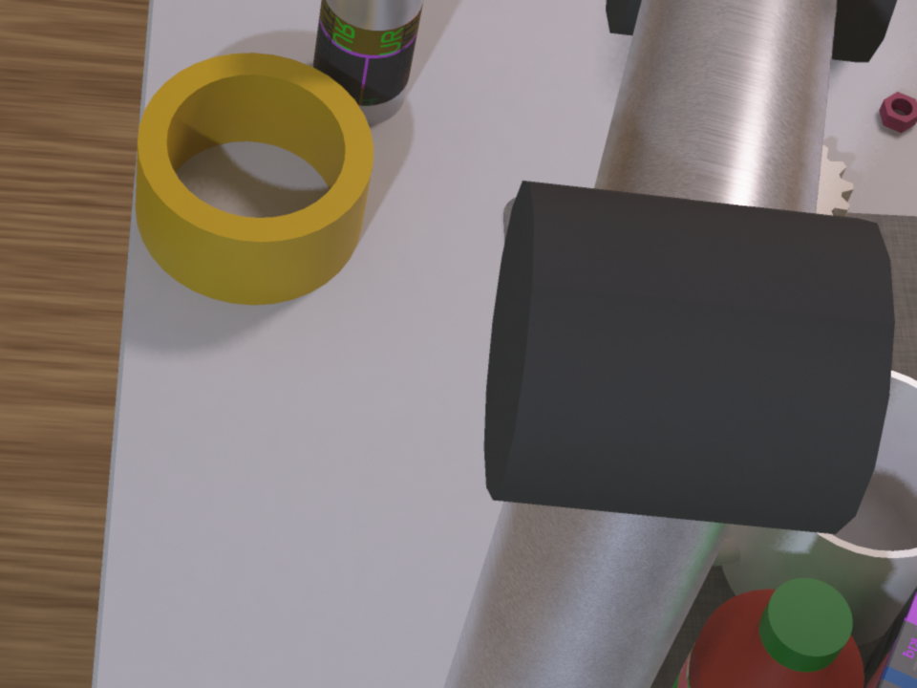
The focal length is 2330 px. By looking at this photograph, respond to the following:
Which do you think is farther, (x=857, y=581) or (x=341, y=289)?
(x=341, y=289)

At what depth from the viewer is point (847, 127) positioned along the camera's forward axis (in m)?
1.105

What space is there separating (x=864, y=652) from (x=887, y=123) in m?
0.278

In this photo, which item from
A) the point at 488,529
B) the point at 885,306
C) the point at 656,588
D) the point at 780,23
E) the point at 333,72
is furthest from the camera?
the point at 333,72

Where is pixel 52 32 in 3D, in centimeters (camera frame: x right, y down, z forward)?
(-36.1, -27.6, 207.5)

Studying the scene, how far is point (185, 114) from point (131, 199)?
99.3 cm

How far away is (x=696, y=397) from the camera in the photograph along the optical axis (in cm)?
44.9

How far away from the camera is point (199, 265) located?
98.8 centimetres

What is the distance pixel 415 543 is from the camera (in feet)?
3.134

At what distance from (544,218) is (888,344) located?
71 millimetres

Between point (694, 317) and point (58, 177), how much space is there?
62.88 inches

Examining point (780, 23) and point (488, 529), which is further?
point (488, 529)

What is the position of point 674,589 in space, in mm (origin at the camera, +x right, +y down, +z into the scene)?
(48, 55, 521)

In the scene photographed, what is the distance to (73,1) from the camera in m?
2.097

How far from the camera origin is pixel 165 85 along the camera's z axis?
1.003 meters

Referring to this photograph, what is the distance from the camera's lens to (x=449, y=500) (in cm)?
96.8

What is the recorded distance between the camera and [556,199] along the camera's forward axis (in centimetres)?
46.3
